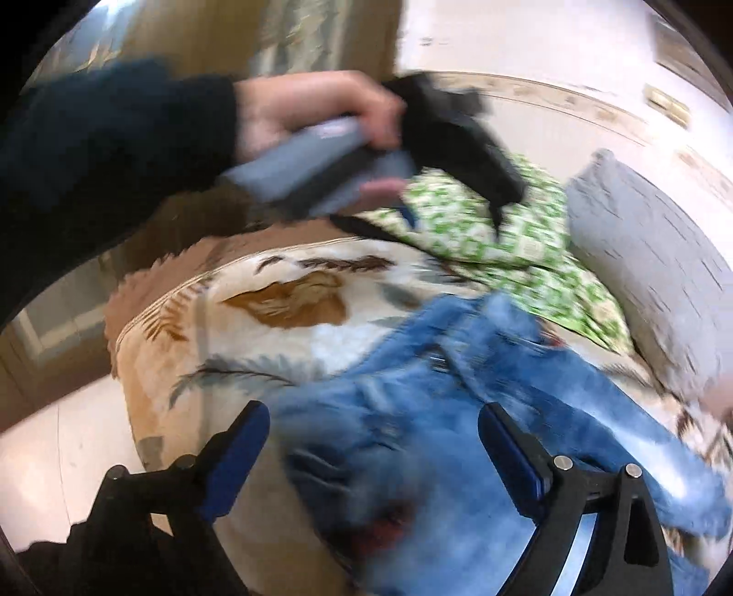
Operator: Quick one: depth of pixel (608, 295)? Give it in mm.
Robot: 398
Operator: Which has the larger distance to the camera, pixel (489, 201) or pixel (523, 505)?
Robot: pixel (489, 201)
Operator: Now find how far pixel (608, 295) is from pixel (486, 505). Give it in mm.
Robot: 490
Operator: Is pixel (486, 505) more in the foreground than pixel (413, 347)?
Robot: yep
